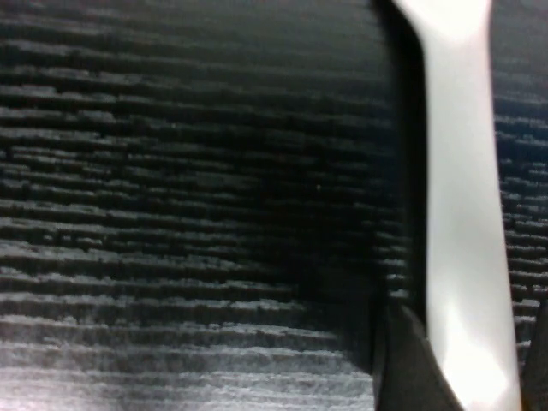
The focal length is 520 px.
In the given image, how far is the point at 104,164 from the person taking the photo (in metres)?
0.107

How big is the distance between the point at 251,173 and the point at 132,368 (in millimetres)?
50

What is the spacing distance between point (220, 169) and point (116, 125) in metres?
0.023

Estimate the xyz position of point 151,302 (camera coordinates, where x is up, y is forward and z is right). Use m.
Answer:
(-0.020, 0.113, -0.026)

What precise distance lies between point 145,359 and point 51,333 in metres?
0.020

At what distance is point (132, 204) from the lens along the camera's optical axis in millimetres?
109

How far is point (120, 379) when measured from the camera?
0.115 metres

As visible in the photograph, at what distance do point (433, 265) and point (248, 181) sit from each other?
1.72 inches

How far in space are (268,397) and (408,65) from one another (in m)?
0.080

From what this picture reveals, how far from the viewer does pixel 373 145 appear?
4.42 inches

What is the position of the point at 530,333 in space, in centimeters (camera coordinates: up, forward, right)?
(-2.9, 12.3, 6.1)

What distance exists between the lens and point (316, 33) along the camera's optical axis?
109 mm

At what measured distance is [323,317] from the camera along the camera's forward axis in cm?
11.9

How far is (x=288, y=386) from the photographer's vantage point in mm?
120

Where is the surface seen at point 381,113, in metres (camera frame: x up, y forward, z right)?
(0.021, 0.111, 0.024)

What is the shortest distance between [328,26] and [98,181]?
0.189 ft

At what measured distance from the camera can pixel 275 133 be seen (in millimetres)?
111

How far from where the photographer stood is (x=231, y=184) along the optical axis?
0.111 meters
